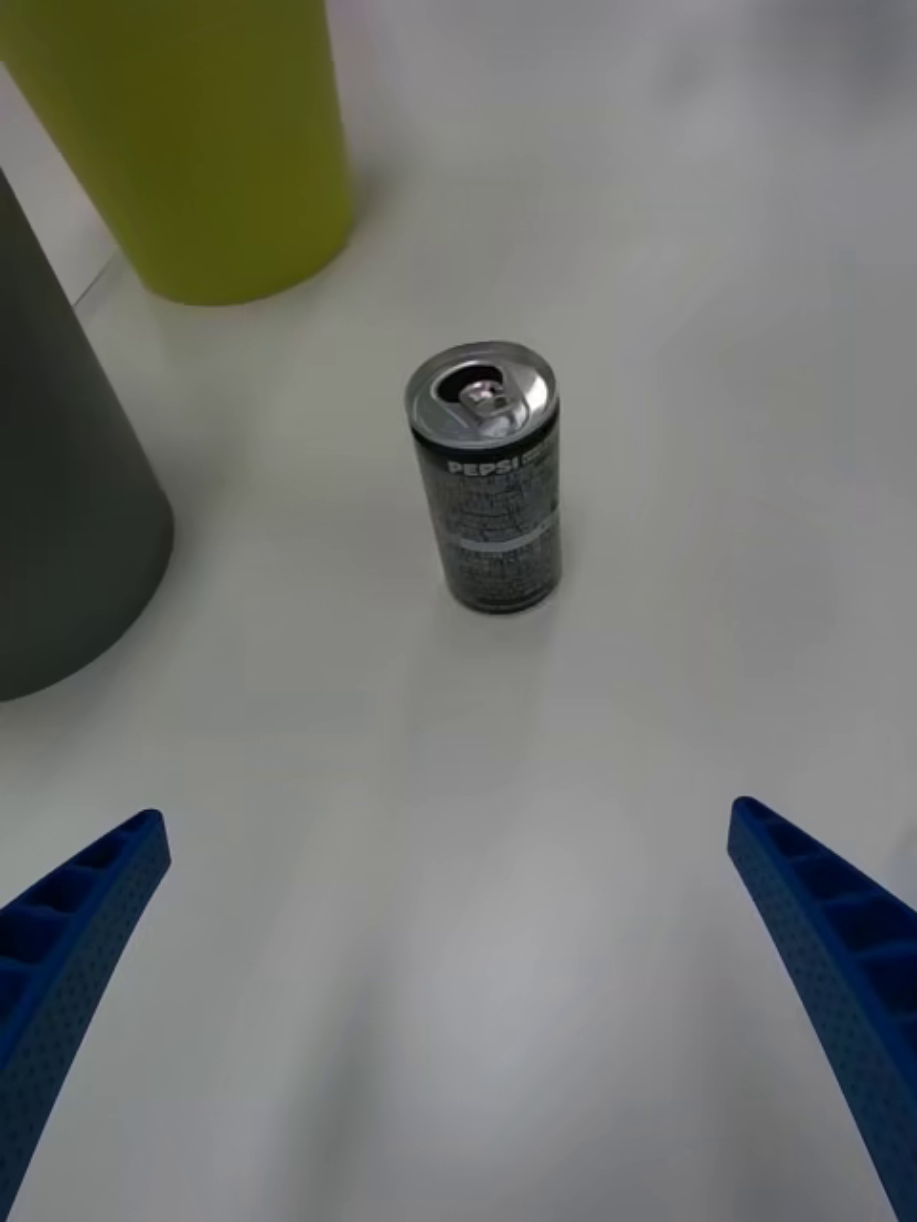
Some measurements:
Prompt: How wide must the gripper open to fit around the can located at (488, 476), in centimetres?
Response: Approximately 5 centimetres.

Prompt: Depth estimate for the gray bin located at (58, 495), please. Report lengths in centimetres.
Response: It's 28 centimetres away.

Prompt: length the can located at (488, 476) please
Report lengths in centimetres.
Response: That's around 11 centimetres.

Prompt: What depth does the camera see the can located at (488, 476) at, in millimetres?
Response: Maybe 251 millimetres.

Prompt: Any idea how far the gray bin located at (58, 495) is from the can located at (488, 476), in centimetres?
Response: ~16 centimetres

